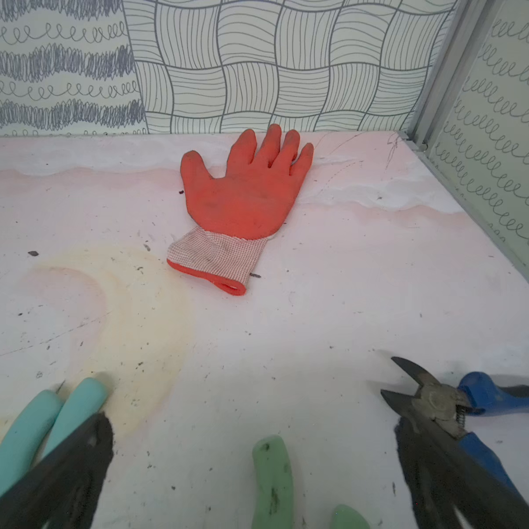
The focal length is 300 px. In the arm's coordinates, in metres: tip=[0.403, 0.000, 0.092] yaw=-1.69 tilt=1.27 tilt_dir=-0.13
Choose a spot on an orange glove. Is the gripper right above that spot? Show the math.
Orange glove: pixel (240, 206)
Going straight down, the gripper lands at: (243, 485)
Offset right in the picture ~ -0.008 m
Offset up in the picture ~ 0.181 m
Picture right, in the arm's axes = (cos(yaw), sin(yaw)) = (cos(-1.69), sin(-1.69)) = (-0.119, -0.993)
Picture up, in the arm's axes = (-sin(yaw), cos(yaw)) = (0.993, -0.119)
Move = offset right * picture right + offset up * picture up = -0.008 * (-0.119, -0.993) + 0.181 * (0.993, -0.119) = (0.181, -0.014) m
Target = tip + move = (0.403, 0.000) + (0.181, -0.014) = (0.584, -0.014) m
Length of the move = sqrt(0.181**2 + (-0.014)**2) = 0.182 m
Lined up (within 0.02 m)? 0.182 >= 0.02, so no
